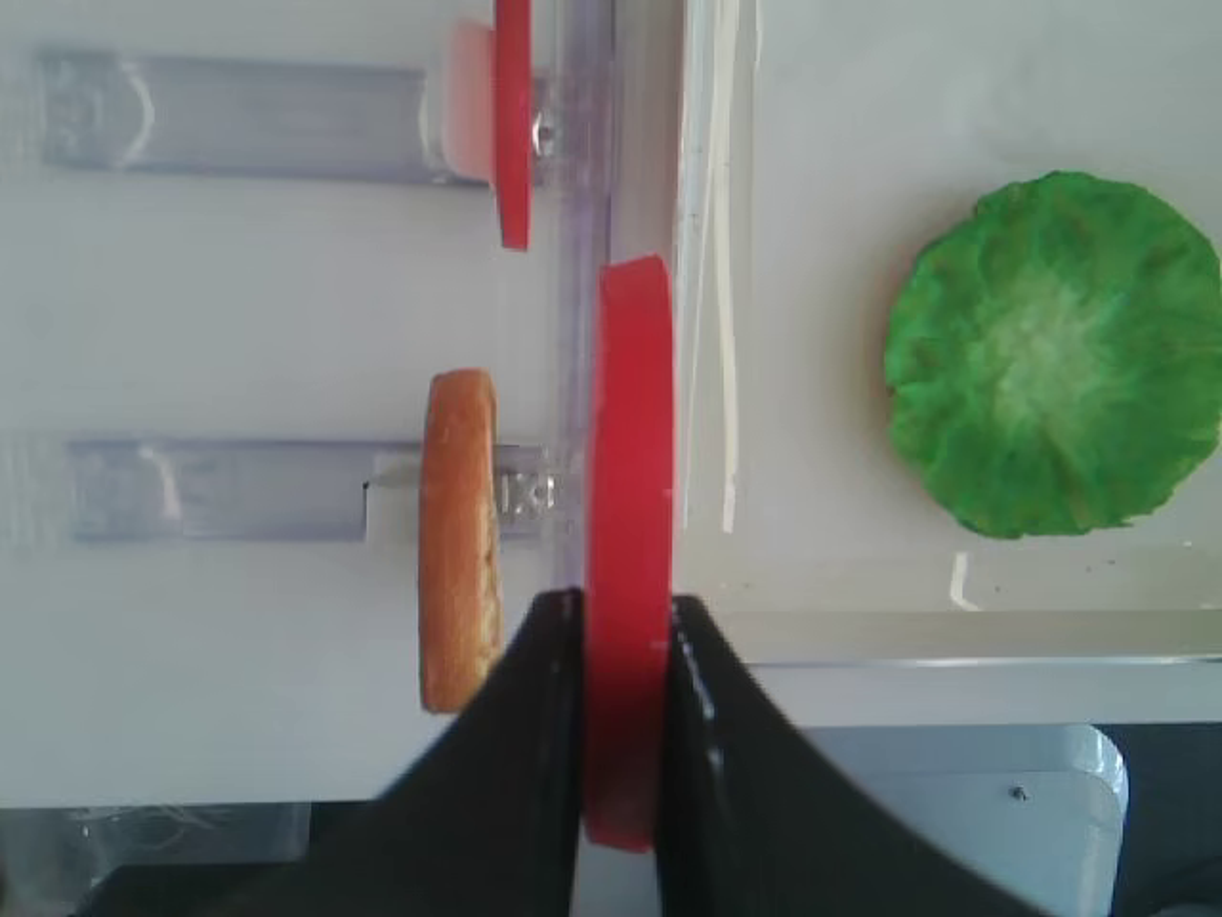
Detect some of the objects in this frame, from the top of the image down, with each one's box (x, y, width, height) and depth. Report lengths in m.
clear plastic tray: [676, 0, 546, 663], 0.306 m
clear plastic container: [0, 0, 617, 806], 0.290 m
green toy lettuce: [884, 172, 338, 367], 0.307 m
orange brown toy slice: [418, 369, 86, 344], 0.214 m

